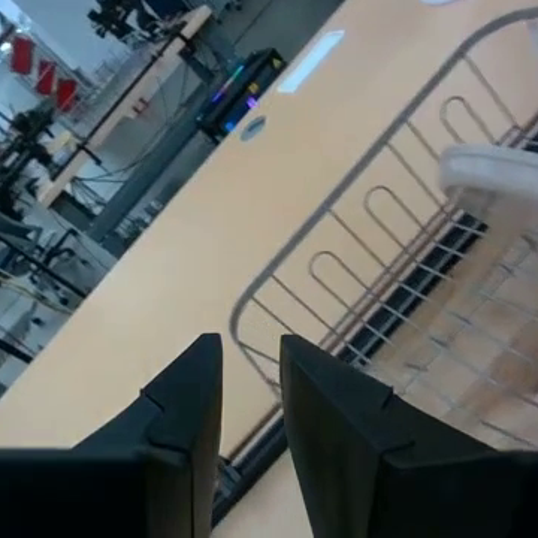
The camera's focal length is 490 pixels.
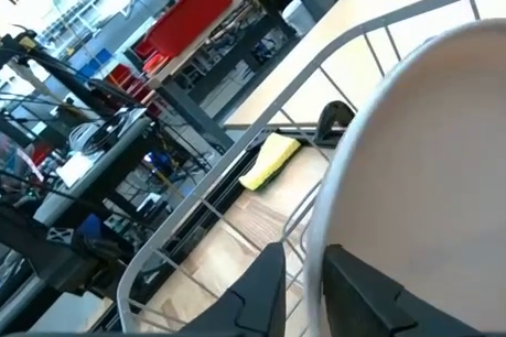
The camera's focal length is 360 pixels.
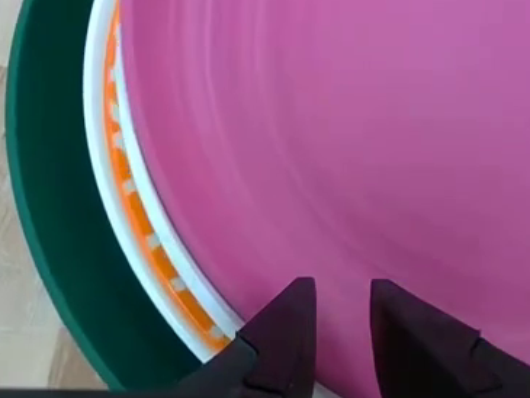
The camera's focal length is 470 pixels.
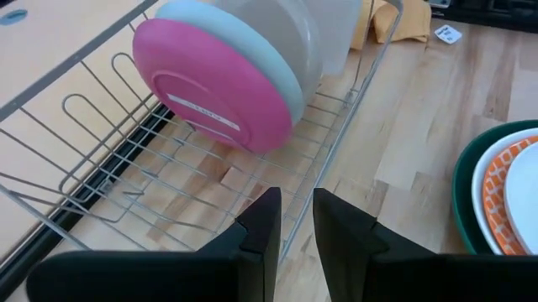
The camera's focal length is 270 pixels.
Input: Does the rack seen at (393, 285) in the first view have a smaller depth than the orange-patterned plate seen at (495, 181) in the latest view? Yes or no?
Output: No
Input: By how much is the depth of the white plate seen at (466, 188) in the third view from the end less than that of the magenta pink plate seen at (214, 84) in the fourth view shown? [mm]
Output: 92 mm
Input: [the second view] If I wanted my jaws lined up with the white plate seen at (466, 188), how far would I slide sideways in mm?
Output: Right: 73 mm
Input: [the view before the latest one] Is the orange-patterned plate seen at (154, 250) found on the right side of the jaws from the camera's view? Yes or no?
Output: No
